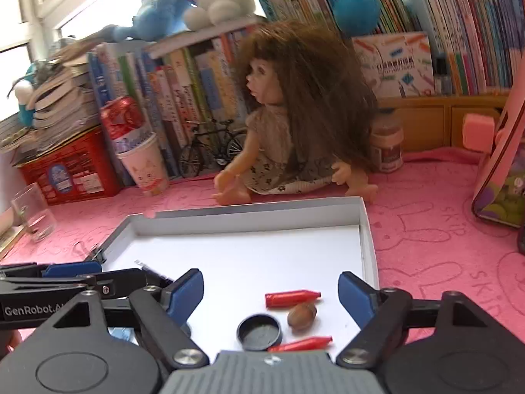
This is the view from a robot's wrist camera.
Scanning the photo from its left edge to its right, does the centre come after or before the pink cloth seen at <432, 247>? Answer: before
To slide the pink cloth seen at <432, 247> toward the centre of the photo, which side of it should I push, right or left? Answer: right
